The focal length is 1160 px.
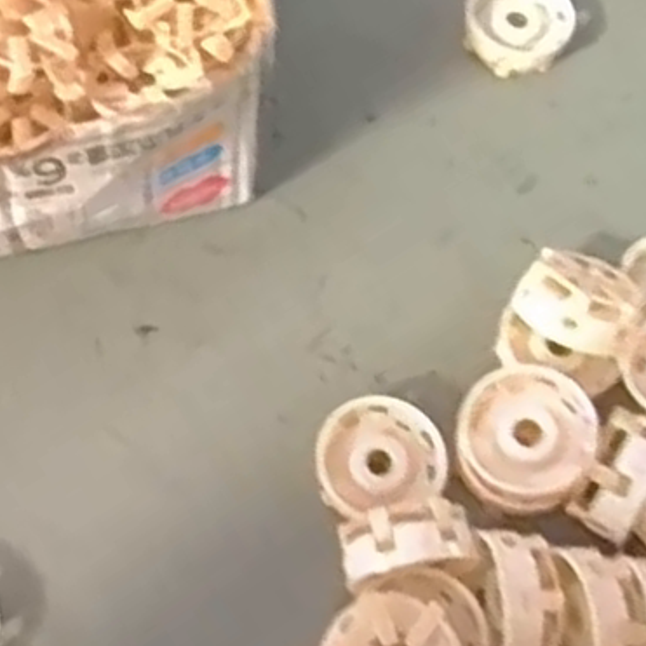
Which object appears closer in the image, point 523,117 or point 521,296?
point 521,296

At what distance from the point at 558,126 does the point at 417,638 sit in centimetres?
35.3

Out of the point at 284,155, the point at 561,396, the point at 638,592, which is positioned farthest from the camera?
the point at 284,155

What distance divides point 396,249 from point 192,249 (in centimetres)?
12.3

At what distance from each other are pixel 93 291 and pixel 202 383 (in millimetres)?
86

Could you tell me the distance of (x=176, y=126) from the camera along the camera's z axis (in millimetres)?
578

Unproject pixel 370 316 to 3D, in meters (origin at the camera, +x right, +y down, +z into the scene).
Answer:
(0.027, -0.004, 0.690)

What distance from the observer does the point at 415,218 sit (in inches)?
28.28

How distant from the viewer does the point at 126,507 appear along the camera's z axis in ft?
2.112

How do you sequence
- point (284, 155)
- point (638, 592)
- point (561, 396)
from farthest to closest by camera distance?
1. point (284, 155)
2. point (561, 396)
3. point (638, 592)

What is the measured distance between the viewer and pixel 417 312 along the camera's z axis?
692 millimetres

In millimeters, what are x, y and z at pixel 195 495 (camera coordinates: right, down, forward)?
(-71, 95, 650)

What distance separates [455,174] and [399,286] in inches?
3.52

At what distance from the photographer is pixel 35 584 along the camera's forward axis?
613mm

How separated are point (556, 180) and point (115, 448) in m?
0.319

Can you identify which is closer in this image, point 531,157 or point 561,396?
point 561,396

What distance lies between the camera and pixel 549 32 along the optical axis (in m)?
0.772

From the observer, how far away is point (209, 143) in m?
0.632

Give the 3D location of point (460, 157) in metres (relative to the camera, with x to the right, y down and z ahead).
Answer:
(0.088, -0.106, 0.744)

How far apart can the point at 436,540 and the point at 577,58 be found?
1.213ft

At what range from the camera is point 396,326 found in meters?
0.688

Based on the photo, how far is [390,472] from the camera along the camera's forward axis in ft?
2.087
